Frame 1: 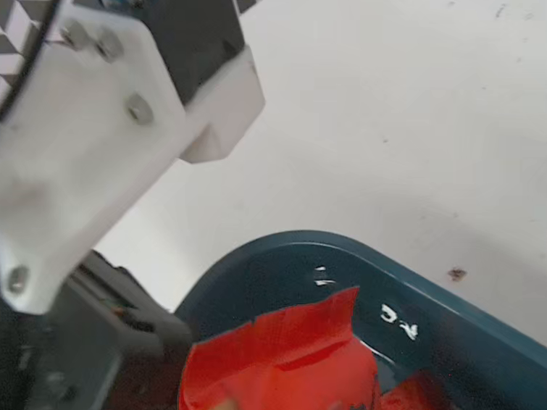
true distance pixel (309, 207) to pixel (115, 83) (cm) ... 25
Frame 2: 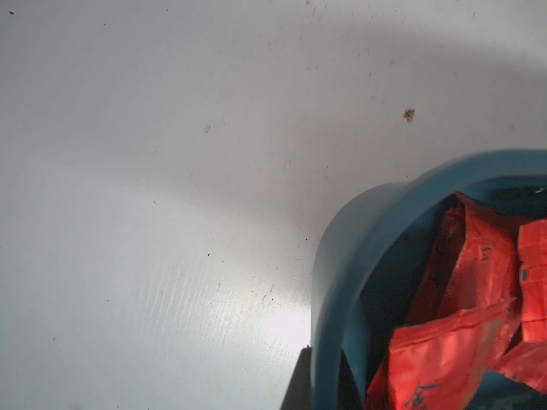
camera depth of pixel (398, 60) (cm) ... 19
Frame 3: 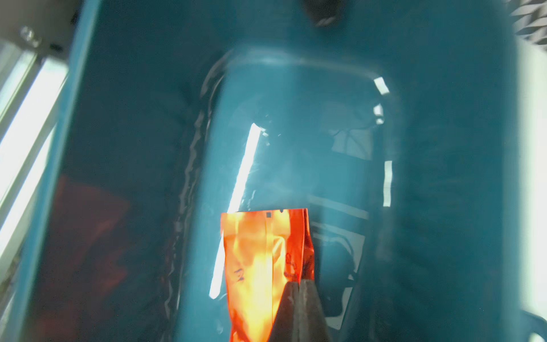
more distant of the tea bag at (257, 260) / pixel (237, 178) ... pixel (237, 178)
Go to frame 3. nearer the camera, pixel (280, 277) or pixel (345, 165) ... pixel (280, 277)
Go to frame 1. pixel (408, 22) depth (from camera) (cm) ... 43
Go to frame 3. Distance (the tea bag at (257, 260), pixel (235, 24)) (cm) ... 14
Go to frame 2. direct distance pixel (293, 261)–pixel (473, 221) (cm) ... 13
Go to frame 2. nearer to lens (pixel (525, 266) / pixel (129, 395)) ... pixel (525, 266)
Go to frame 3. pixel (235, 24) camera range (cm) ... 13
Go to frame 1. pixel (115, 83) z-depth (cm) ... 11
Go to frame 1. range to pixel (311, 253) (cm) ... 20
